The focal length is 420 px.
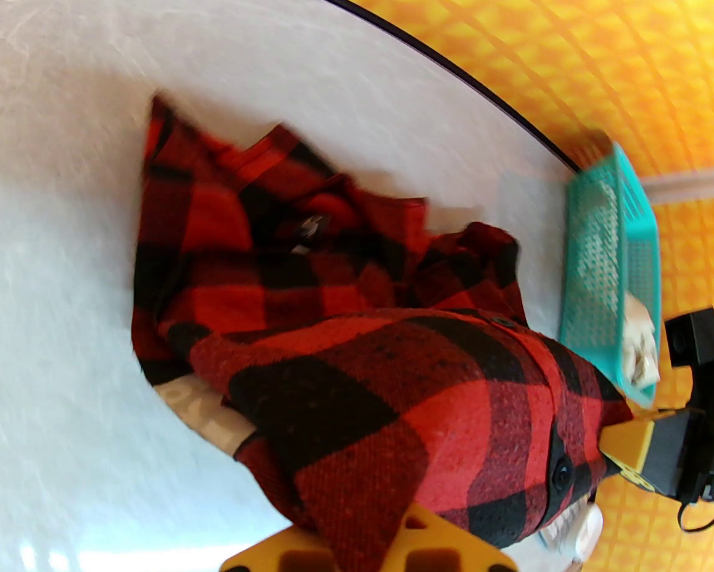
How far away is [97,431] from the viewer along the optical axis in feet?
0.60

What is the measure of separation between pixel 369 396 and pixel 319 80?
0.28m

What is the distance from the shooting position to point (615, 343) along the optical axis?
0.40 metres

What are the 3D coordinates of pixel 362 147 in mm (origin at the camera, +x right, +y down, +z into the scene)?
(5, -110, 317)

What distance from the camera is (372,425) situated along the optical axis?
0.09 metres

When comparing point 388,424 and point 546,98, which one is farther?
point 546,98

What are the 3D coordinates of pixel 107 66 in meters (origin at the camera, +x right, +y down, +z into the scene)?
(-0.159, -0.143, 0.195)

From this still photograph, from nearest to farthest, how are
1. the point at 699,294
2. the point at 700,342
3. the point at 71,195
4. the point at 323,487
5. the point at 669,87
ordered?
the point at 323,487 → the point at 71,195 → the point at 700,342 → the point at 669,87 → the point at 699,294

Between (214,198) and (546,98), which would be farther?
(546,98)

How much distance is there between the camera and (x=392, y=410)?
9.1 cm

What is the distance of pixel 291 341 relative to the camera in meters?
0.11

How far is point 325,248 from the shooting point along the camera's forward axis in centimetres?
26.4

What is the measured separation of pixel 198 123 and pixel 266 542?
24.4cm

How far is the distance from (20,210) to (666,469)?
43.4 cm

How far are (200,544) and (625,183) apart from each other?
68.8cm

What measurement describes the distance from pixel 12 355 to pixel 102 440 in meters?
0.07

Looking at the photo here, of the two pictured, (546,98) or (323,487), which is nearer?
(323,487)

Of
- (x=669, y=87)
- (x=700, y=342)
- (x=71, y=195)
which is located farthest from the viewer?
(x=669, y=87)

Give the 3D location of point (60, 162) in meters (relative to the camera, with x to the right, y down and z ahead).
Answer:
(-0.170, -0.073, 0.180)

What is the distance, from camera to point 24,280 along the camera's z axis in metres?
0.17

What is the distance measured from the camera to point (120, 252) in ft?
0.67

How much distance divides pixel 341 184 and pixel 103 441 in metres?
0.22

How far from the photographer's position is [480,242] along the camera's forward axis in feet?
1.05
